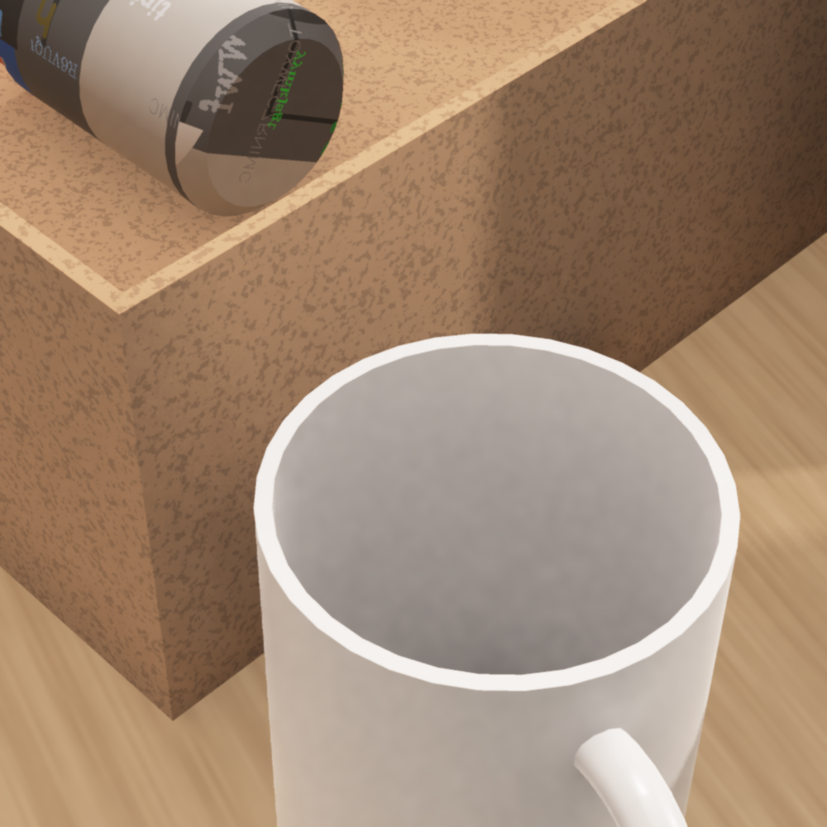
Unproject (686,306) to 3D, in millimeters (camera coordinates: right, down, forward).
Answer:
(72, -28, 504)

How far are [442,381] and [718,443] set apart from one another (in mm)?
147

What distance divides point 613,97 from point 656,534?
0.111 metres

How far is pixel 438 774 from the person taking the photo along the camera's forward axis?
1.028 ft

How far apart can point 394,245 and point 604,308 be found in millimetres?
96

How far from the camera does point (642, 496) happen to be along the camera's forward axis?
1.182ft

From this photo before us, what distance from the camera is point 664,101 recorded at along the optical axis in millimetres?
440

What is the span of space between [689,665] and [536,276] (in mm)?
144

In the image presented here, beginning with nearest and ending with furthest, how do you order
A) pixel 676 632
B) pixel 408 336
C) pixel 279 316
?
1. pixel 676 632
2. pixel 279 316
3. pixel 408 336

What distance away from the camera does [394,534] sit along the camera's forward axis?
382mm

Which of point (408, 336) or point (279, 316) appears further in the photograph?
point (408, 336)

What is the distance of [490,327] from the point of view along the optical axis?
435mm

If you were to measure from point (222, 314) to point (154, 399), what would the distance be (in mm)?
21

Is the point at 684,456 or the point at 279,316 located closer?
the point at 684,456

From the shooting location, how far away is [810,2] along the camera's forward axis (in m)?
0.467

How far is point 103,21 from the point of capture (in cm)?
51.8

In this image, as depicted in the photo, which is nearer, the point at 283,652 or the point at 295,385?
the point at 283,652

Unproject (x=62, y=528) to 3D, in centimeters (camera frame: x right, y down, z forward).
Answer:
(-7.6, 2.5, 41.1)

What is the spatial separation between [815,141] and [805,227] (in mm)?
32

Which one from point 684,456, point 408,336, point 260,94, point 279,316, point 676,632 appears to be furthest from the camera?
point 260,94

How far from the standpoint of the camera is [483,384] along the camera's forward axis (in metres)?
0.359

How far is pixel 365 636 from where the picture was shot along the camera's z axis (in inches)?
15.71

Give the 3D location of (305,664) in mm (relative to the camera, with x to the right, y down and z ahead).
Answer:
(-18, 41, 316)
